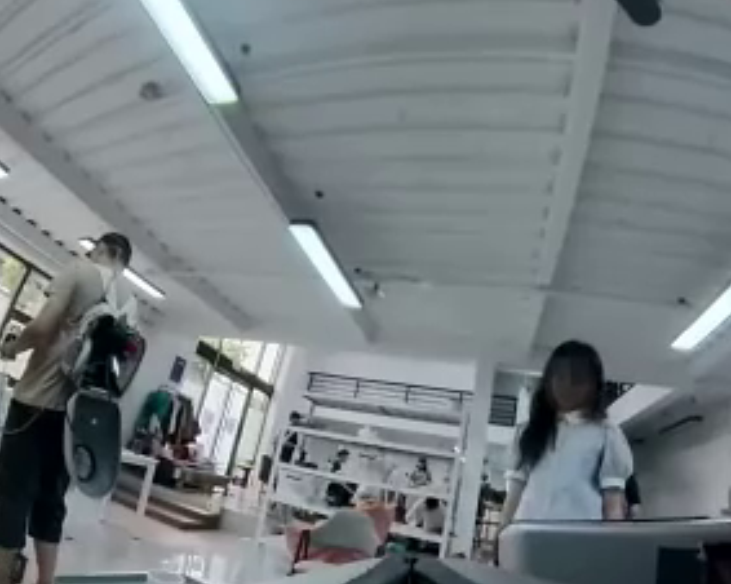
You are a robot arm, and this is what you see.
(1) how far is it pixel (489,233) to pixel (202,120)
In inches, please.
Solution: I get 85.0 inches.
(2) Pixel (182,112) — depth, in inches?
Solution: The depth is 97.4 inches.
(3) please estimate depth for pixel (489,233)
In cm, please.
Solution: Close to 289.9 centimeters.
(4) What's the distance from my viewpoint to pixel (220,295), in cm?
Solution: About 499.4 centimeters.
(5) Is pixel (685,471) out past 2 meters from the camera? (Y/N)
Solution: Y.
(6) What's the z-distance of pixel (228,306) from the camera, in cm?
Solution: That's 513.3 centimeters.
